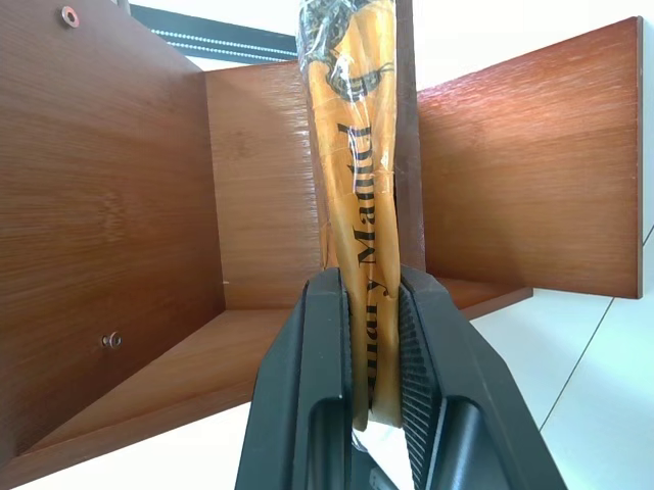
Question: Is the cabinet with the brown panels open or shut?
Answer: The cabinet is open, so its inside can be seen.

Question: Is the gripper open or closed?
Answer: The gripper is closed around an orange packet.

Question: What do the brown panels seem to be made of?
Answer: They seem to be made of wood or a wood-grain board.

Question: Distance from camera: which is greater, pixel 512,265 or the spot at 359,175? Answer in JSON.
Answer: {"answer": "pixel 512,265"}

